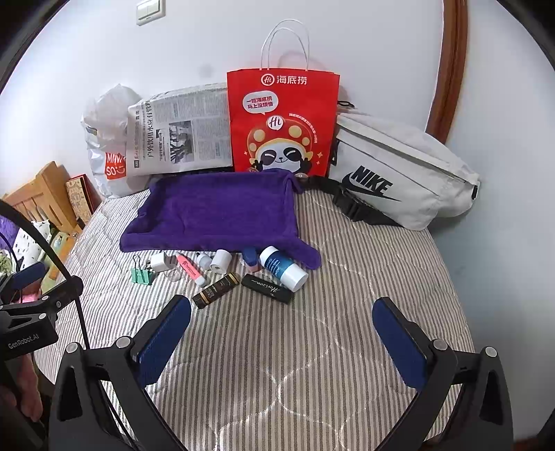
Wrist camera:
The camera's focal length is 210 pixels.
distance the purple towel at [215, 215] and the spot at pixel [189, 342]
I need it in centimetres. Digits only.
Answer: 25.9
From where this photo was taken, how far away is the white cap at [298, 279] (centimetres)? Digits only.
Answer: 30.0
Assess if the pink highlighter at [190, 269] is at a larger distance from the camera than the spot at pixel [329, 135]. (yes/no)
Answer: No
